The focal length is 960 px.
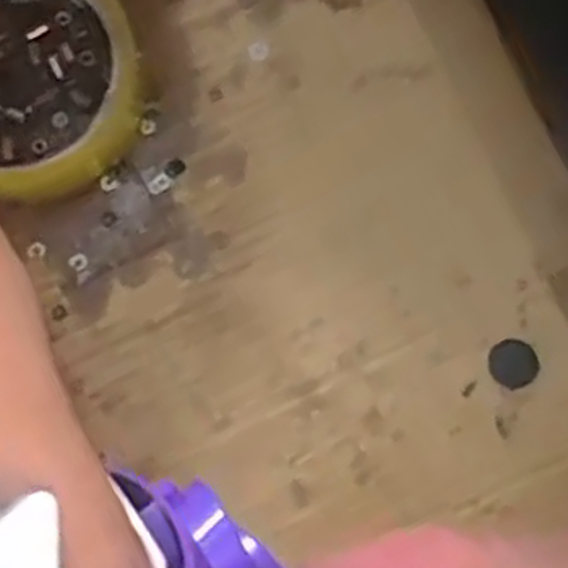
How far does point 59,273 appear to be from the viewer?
37.1 cm

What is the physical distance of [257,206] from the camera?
37.8 centimetres

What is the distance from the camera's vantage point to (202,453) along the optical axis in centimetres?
37.0

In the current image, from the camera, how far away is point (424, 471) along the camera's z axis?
37.5 centimetres

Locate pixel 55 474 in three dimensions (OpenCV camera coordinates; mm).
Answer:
(-49, 41, 208)

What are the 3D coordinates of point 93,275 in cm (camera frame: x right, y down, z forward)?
(-7.5, -0.3, 37.2)

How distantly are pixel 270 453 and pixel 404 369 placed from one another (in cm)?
6.1

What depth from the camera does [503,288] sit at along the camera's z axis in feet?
1.240

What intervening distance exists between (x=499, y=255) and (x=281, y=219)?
8.5 centimetres

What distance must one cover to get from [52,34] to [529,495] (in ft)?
0.845

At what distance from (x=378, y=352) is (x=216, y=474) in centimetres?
7.8

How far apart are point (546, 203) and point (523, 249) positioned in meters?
0.020

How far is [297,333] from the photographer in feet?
1.226

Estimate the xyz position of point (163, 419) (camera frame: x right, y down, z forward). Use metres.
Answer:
(-0.047, 0.052, 0.372)

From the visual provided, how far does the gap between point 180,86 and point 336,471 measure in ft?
0.532

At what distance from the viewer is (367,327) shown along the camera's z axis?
1.230ft

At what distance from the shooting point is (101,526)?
0.211m

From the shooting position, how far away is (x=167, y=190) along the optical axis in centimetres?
37.6
